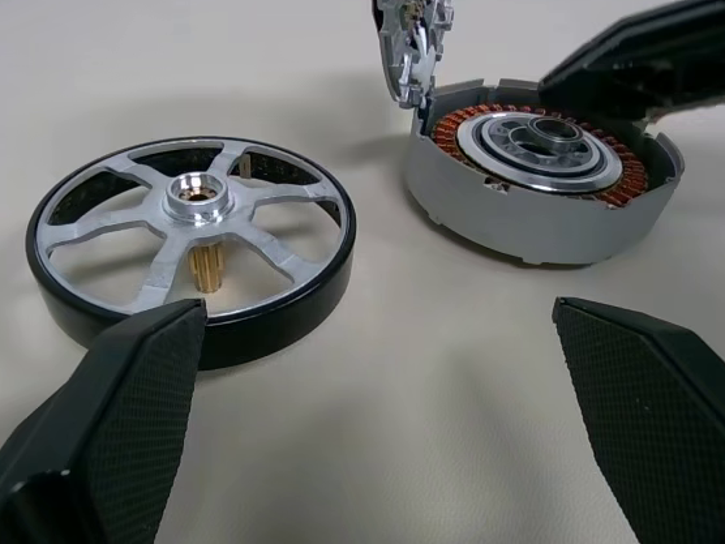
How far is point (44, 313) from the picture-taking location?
0.460 ft

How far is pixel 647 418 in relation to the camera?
2.95 inches

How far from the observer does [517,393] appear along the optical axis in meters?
0.137

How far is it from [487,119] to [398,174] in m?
0.041

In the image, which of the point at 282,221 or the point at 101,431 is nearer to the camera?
the point at 101,431

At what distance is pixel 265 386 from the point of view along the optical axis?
0.131m

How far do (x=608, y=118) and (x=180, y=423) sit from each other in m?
0.175

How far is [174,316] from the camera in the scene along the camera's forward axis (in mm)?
85

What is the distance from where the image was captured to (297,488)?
0.111 m

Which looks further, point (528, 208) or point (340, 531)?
point (528, 208)

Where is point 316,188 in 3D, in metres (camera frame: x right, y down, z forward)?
(-0.014, -0.025, 0.154)

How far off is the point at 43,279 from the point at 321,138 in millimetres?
138

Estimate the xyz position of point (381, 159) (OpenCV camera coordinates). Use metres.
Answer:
(0.008, -0.048, 0.222)

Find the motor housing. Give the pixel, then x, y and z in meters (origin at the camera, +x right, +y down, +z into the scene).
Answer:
(510, 225), at (0.047, -0.015, 0.166)

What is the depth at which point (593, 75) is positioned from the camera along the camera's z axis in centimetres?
17.2

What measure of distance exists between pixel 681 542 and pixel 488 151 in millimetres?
142

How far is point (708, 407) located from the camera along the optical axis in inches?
2.52

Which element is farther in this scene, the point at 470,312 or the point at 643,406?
the point at 470,312
